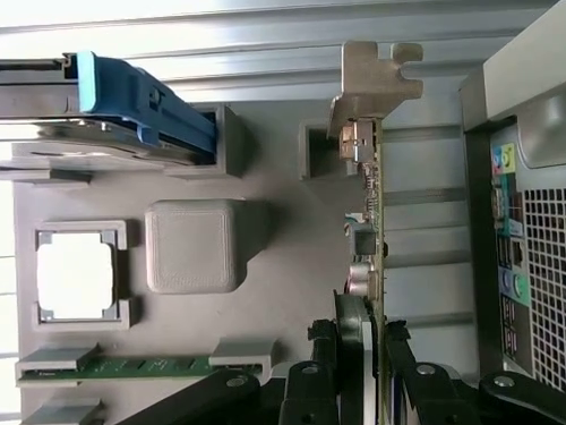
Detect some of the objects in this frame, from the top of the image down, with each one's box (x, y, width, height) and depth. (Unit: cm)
gray rounded square block: [145, 199, 123, 96]; 13.6 cm
green RAM module: [18, 356, 243, 29]; 26.0 cm

